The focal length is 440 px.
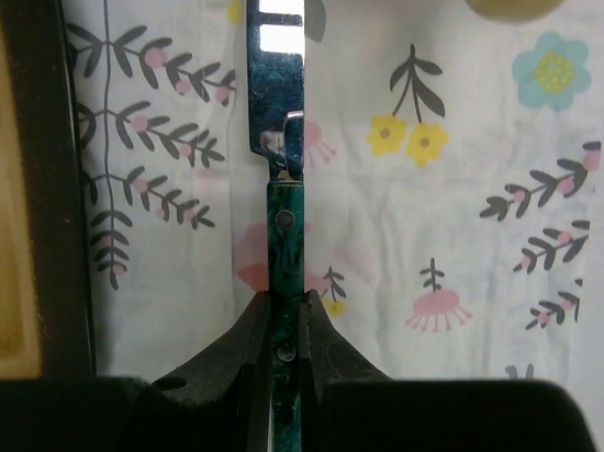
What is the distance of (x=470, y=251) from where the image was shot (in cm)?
15.6

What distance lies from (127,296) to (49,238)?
0.114 feet

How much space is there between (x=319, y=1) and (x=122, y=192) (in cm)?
9.6

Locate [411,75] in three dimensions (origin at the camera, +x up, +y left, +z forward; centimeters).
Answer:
(5.1, -3.7, 15.0)

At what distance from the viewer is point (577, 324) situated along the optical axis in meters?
0.157

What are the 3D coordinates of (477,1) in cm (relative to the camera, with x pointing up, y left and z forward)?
(7.5, -5.8, 14.6)

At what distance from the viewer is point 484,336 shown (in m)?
0.159

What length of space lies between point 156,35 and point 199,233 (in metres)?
0.070

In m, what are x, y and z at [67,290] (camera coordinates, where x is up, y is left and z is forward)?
(-0.022, 0.080, 0.147)

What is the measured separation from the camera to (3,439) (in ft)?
0.101

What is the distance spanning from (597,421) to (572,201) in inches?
3.38

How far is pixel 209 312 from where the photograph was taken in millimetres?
163

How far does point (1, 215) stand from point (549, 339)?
0.683ft

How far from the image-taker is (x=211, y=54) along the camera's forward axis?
0.152 metres

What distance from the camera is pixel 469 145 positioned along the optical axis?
0.497 feet

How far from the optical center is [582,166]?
0.150 m

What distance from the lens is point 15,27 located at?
138mm

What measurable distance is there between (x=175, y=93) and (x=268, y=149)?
0.047 metres
